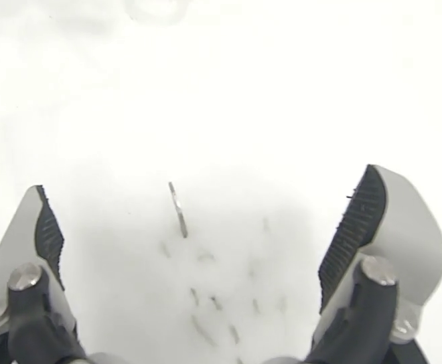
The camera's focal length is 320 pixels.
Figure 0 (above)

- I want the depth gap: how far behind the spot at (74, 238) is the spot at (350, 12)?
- Approx. 4.8 cm
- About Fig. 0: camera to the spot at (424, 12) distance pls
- Approx. 19.9 cm
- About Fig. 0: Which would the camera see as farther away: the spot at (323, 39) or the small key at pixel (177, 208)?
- The spot at (323, 39)
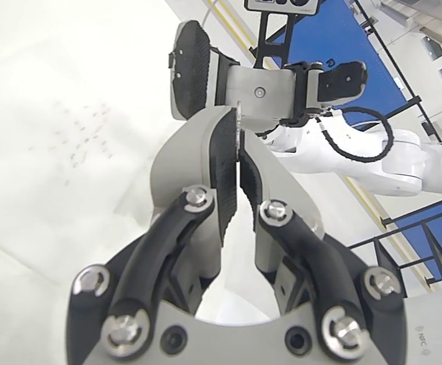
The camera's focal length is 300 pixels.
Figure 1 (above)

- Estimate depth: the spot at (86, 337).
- Approx. 7.0 cm
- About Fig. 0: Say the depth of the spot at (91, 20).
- Approx. 16.3 cm
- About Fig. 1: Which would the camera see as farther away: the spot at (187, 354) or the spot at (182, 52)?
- The spot at (182, 52)
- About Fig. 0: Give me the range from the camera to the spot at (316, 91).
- Approx. 17.5 cm
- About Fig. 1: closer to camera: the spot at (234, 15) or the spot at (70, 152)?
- The spot at (70, 152)
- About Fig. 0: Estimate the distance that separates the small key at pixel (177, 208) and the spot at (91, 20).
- Approx. 11.4 cm
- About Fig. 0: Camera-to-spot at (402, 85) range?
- Approx. 18.5 cm
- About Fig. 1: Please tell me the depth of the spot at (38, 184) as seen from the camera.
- Approx. 30.7 cm
